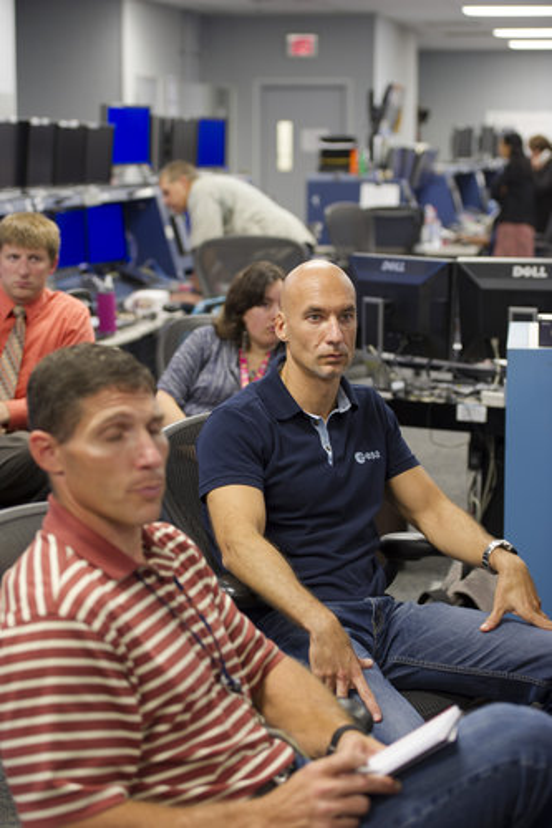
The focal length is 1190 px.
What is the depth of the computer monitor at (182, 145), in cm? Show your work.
Opposite edges: (186, 118), (185, 162)
Real span ~ 28.0 cm
Apparent span = sqrt((186 - 185)**2 + (162 - 118)**2) = 44 px
Distance = focal length * real span / apparent span = 1190 * 28.0 / 44 = 757.3 cm
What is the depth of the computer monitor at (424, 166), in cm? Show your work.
Opposite edges: (428, 147), (417, 189)
Real span ~ 40.7 cm
Apparent span = sqrt((428 - 417)**2 + (189 - 147)**2) = 43 px
Distance = focal length * real span / apparent span = 1190 * 40.7 / 43 = 1126.3 cm
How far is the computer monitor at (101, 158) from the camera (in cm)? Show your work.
Opposite edges: (99, 126), (98, 184)
Real span ~ 30.3 cm
Apparent span = sqrt((99 - 98)**2 + (184 - 126)**2) = 58 px
Distance = focal length * real span / apparent span = 1190 * 30.3 / 58 = 621.7 cm
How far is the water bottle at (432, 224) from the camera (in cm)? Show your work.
Opposite edges: (431, 205), (431, 250)
Real span ~ 35.9 cm
Apparent span = 250 - 205 = 45 px
Distance = focal length * real span / apparent span = 1190 * 35.9 / 45 = 949.4 cm
